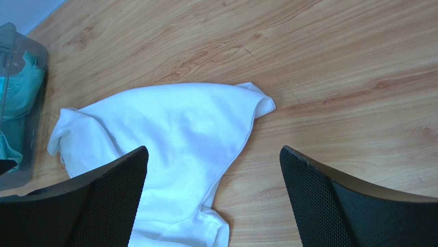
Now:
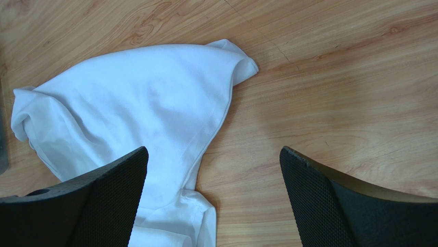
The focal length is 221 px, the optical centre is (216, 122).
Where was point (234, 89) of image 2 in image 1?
[254, 121]
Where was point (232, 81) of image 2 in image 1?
[254, 115]
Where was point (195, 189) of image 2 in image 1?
[211, 207]
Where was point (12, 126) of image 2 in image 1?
[50, 140]
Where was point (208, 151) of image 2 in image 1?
[227, 173]
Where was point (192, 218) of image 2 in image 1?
[206, 235]
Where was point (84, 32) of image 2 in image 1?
[130, 68]
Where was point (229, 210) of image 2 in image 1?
[242, 229]
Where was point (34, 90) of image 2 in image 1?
[78, 111]
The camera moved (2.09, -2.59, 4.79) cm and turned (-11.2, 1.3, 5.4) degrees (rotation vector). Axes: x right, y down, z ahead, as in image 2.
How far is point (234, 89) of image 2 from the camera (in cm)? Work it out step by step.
In image 1: (254, 121)
Lens distortion: small
With the camera's turn undone = (254, 121) rotated by (11.2, -1.3, -5.4) degrees = (247, 74)
Parallax in y = 74 - 89 = -15 px
Pixels from centre = 74 - 122 = -48 px
Depth = (focal length * move down - pixels from centre * move ahead) / parallax = (221 * (-2.59) - (-48) * 4.79) / (-15) = (-572.39 - (-229.92)) / (-15) = -342.47 / (-15) = 22.8 cm
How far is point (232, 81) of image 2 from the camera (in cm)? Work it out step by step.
In image 1: (254, 115)
Lens distortion: small
With the camera's turn undone = (254, 115) rotated by (11.2, -1.3, -5.4) degrees = (247, 68)
Parallax in x = 247 - 232 = 15 px
Pixels from centre = 247 - 216 = 31 px
Depth = (focal length * move right - pixels from centre * move ahead) / parallax = (221 * 2.09 - 31 * 4.79) / 15 = (461.89 - 148.49) / 15 = 313.4 / 15 = 20.9 cm
